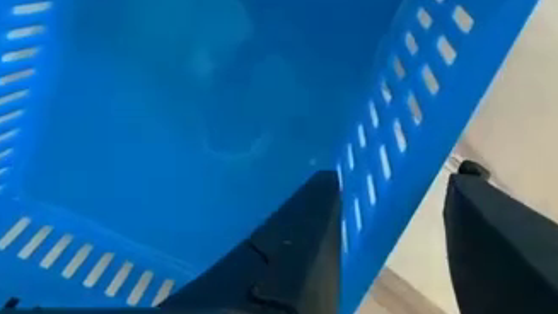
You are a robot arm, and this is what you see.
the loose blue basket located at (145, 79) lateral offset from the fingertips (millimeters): left: 69
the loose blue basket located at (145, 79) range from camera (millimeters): 164
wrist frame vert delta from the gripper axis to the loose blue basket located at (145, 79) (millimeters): up: 3
